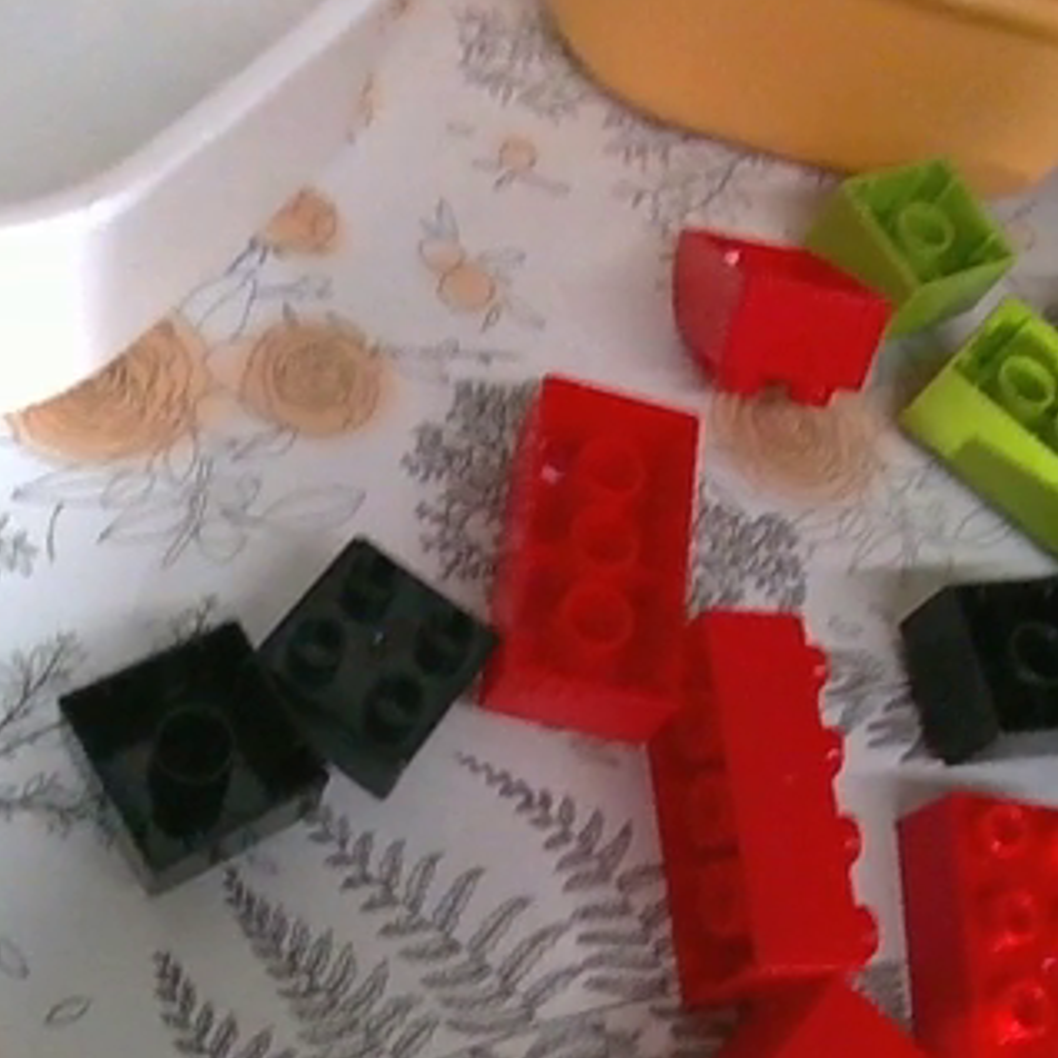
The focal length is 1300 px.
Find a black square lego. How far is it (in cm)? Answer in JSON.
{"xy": [204, 766], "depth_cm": 20.3}
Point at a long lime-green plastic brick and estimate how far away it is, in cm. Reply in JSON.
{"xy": [1026, 417], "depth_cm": 27.8}
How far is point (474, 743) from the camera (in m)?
0.238
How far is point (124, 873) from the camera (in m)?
0.215
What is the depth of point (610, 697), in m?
0.225
